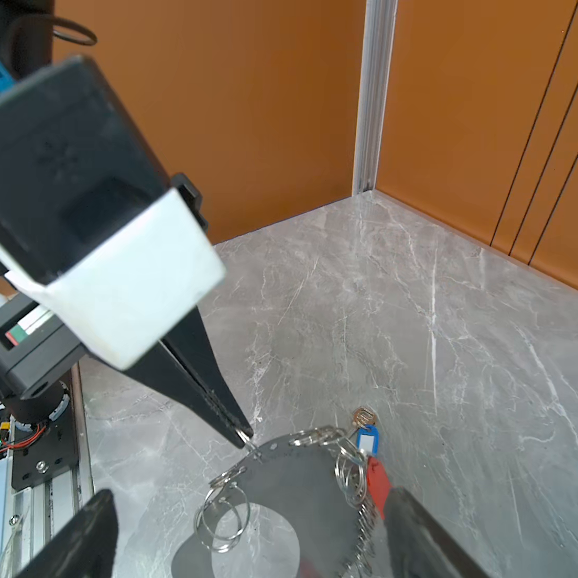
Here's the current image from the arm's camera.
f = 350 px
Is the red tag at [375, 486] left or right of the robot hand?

Right

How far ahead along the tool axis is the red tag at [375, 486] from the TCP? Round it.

2 cm

